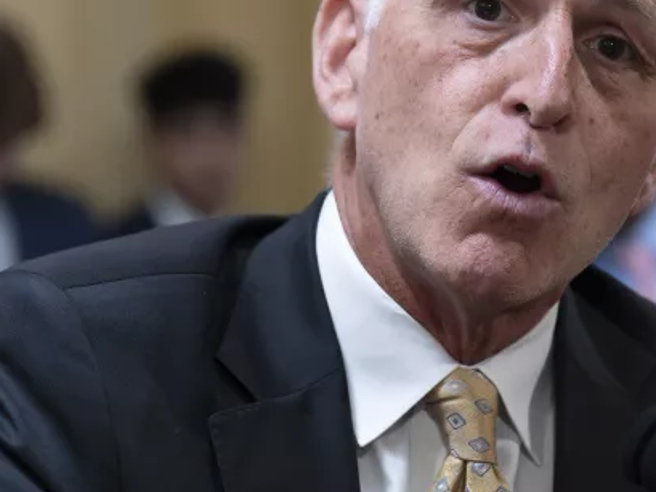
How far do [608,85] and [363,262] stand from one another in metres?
0.23

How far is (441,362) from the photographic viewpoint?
1479mm

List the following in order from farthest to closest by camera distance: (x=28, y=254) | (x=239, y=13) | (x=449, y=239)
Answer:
(x=239, y=13) → (x=28, y=254) → (x=449, y=239)

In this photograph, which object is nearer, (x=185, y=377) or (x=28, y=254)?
(x=185, y=377)

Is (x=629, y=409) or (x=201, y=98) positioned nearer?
(x=629, y=409)

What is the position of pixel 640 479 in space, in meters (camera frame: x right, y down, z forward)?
(0.19, 0.14, 1.23)

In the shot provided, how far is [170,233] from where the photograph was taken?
1.55 meters

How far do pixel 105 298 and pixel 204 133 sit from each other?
380cm

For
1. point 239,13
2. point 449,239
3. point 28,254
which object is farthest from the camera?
point 239,13

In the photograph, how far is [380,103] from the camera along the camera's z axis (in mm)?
1473

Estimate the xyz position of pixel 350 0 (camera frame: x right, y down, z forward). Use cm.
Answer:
(2, -19, 159)

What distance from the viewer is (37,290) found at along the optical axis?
55.5 inches

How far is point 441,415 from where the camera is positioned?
4.82ft

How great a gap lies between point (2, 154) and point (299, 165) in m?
1.16

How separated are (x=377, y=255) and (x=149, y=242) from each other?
17 cm

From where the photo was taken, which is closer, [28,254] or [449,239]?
[449,239]

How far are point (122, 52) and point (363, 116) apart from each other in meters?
4.33

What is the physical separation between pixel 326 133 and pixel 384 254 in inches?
162

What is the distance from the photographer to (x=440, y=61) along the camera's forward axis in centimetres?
143

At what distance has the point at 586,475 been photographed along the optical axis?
1.52 meters

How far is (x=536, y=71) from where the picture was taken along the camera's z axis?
1392 millimetres

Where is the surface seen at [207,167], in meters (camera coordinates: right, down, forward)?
(-0.31, -0.20, 5.24)

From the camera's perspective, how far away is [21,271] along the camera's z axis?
143 cm
